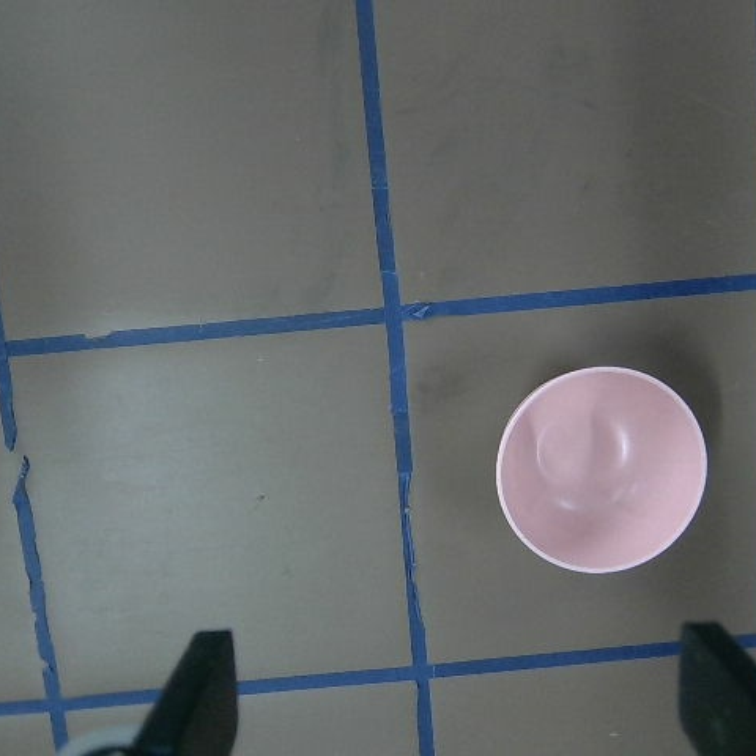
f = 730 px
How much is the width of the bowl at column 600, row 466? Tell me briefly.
The bowl at column 600, row 466: about 12 centimeters.

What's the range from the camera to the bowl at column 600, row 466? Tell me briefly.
47 centimeters from the camera.

